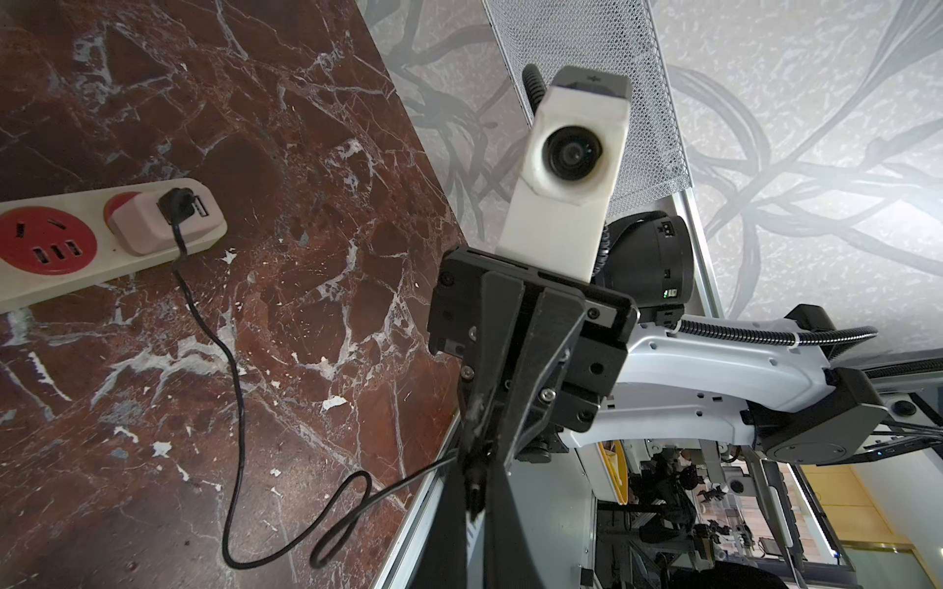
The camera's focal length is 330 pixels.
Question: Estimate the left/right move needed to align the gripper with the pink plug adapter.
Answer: Maybe 19.0cm to the left.

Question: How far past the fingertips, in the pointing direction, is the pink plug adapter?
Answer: Roughly 12.4cm.

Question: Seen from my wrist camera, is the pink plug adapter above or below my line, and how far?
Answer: About 3.8cm up.

